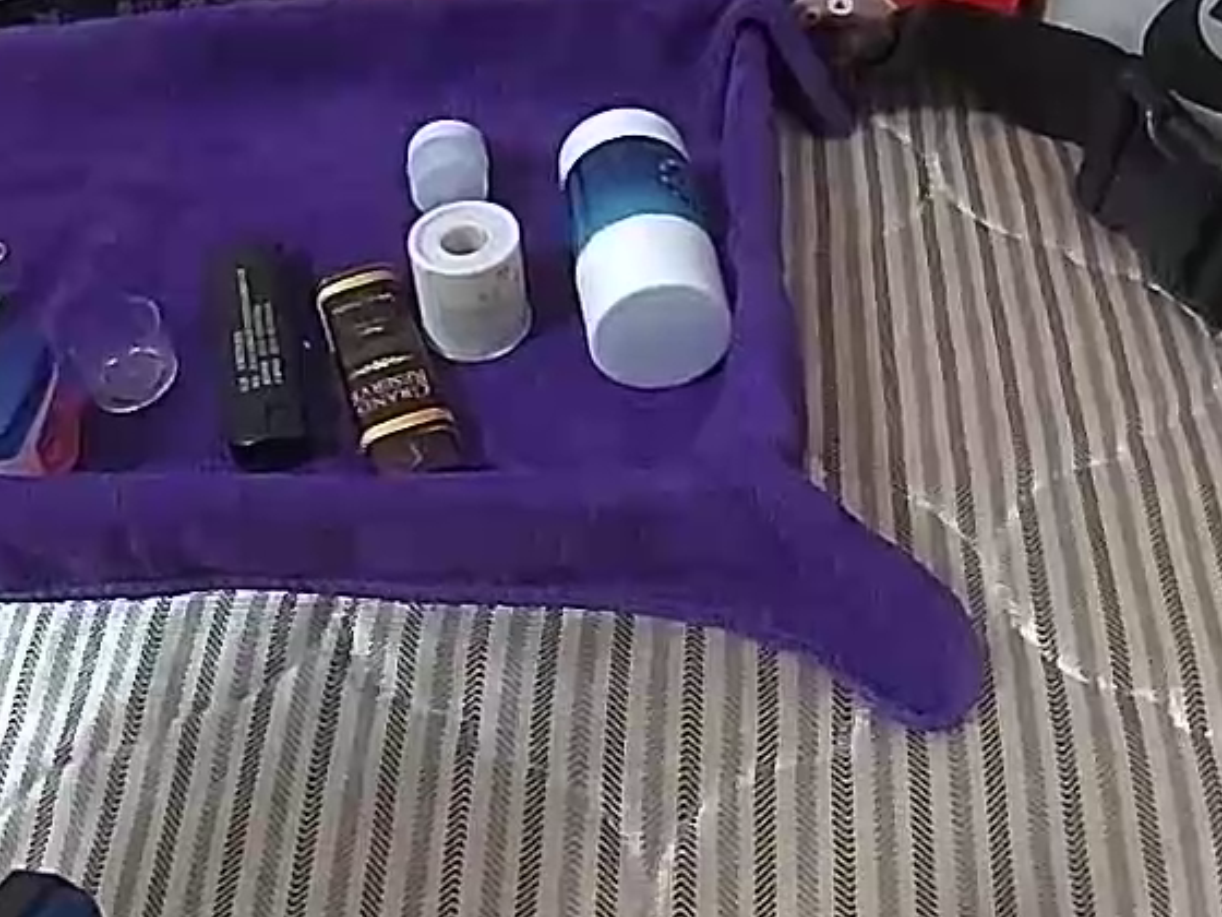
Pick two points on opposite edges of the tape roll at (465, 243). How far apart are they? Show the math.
Physical span ≈ 4.1 cm
Opposite edges: (459, 202), (478, 360)
Apparent span = sqrt((478 - 459)^2 + (360 - 202)^2) = 159 px
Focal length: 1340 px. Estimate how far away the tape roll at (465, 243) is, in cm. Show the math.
Distance = focal length * physical span / apparent span = 1340 * 4.1 / 159 = 34.6 cm
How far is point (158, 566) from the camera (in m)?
0.291
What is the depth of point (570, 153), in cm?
35.7
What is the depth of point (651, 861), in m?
0.264
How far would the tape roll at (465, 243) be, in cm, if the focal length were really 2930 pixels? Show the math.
Distance = focal length * physical span / apparent span = 2930 * 4.1 / 159 = 75.6 cm
